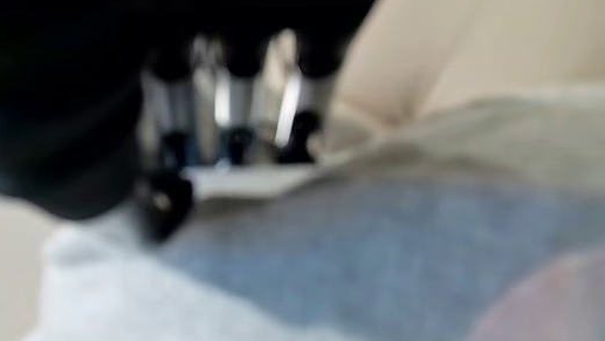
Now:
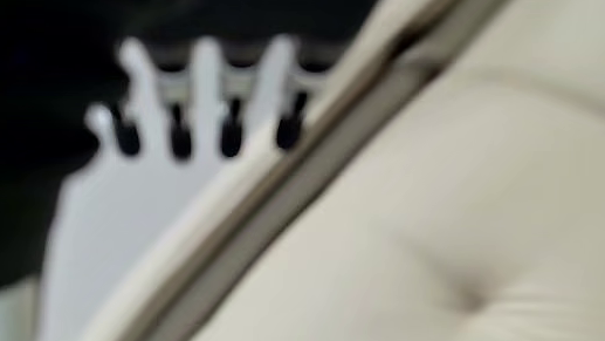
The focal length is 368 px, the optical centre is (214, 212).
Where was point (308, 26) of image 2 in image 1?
on the gripper
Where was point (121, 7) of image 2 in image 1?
on the gripper
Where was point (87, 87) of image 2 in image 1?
on the gripper
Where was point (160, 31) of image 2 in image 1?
on the gripper
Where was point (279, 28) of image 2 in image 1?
on the gripper
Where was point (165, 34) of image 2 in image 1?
on the gripper
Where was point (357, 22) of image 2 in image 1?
on the gripper
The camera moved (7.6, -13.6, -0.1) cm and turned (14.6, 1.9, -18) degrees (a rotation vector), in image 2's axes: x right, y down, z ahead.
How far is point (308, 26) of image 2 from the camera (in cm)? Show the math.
Same point in image 1: it moves with the camera, so can't triangulate
Depth by eye ≈ 7.8 cm
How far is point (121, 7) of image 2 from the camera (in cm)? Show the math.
Same point in image 1: it moves with the camera, so can't triangulate
Depth by eye ≈ 5.9 cm
